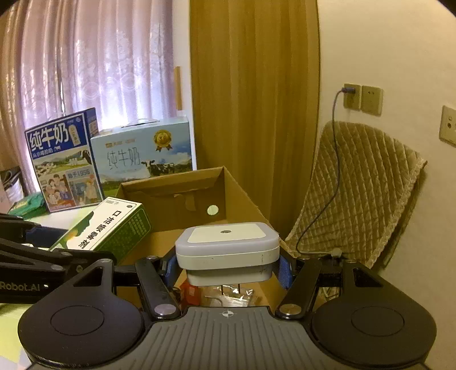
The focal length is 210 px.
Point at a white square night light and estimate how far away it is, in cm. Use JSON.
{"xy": [227, 248], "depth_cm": 9.8}
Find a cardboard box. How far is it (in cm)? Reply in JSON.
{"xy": [171, 182], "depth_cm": 39.6}
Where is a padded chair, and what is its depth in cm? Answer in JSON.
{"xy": [365, 193], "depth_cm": 51.7}
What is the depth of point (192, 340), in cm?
4.4
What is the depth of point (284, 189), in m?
0.873
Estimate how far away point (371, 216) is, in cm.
49.3
